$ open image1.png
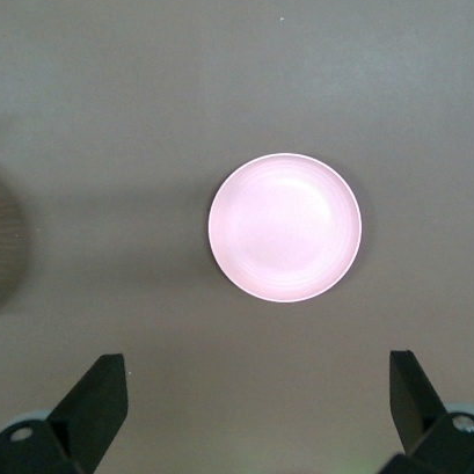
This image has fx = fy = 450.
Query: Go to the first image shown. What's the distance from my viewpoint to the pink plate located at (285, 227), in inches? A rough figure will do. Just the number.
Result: 23
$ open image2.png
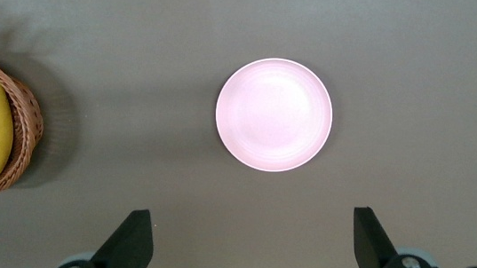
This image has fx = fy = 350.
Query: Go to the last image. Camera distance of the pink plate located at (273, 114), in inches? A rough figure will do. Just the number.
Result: 24
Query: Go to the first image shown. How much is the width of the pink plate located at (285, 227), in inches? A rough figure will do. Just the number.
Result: 8
